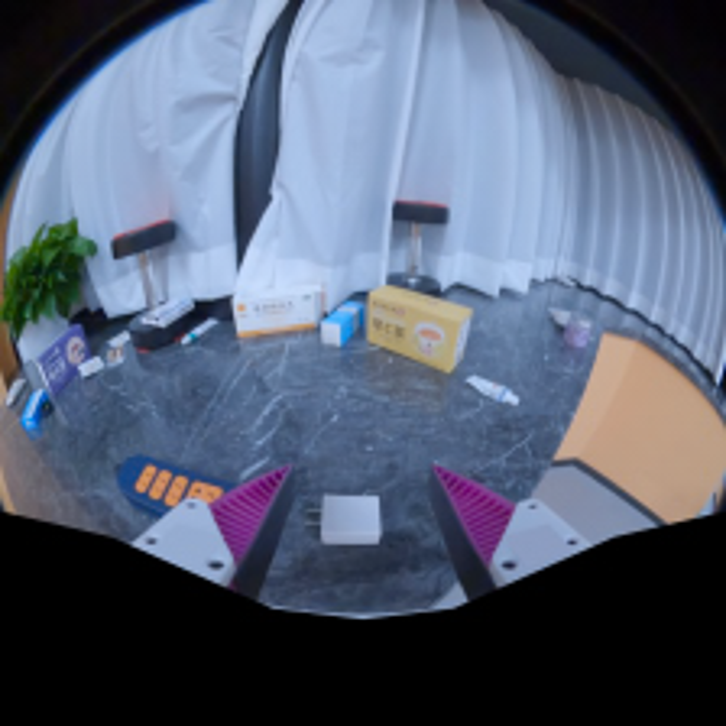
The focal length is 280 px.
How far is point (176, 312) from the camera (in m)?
0.50
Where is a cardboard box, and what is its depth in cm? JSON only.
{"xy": [432, 332], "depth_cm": 45.0}
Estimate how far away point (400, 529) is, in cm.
23.5
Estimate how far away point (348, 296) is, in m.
0.69
